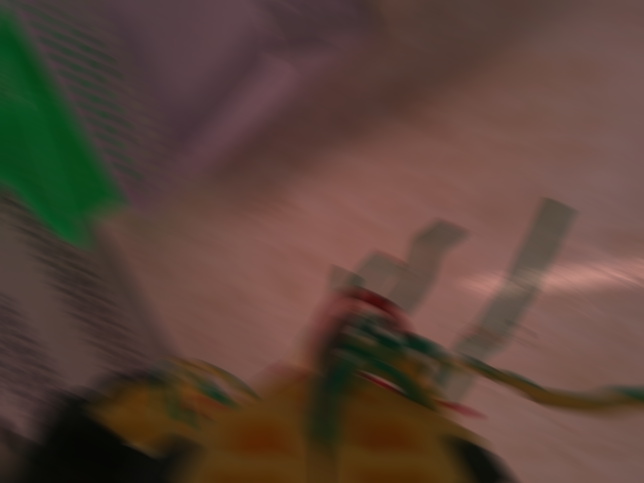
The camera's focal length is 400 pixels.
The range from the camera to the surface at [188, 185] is 427 mm.
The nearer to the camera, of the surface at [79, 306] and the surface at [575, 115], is the surface at [575, 115].
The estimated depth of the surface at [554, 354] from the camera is 228 mm.
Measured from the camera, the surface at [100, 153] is 336 mm away.
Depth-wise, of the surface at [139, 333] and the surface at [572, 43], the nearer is the surface at [572, 43].
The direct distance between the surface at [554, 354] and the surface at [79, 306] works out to 771 mm.
